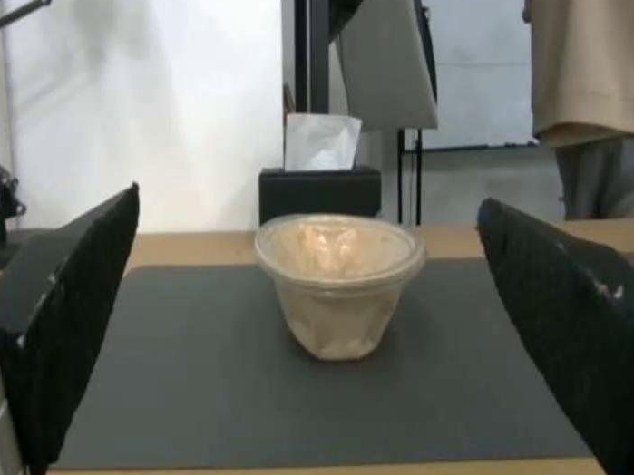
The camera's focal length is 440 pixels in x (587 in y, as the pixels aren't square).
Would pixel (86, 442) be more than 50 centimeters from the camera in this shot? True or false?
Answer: False
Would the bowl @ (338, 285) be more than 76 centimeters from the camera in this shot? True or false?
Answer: False
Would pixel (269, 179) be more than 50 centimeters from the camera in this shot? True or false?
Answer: True
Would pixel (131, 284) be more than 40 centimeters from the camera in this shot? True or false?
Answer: True
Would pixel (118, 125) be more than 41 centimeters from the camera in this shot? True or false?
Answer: True
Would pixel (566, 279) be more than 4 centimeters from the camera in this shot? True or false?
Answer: True
